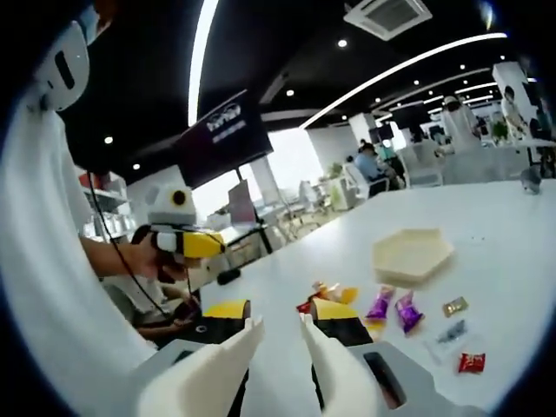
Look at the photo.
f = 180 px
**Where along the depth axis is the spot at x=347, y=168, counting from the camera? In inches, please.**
The depth is 99.5 in.

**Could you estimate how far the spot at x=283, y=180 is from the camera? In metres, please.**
Somewhere near 5.189 m.

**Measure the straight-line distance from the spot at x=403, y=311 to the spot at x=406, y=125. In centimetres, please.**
Around 282.1 cm.

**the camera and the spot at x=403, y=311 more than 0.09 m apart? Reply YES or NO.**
YES

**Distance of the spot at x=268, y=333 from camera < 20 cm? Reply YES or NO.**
NO

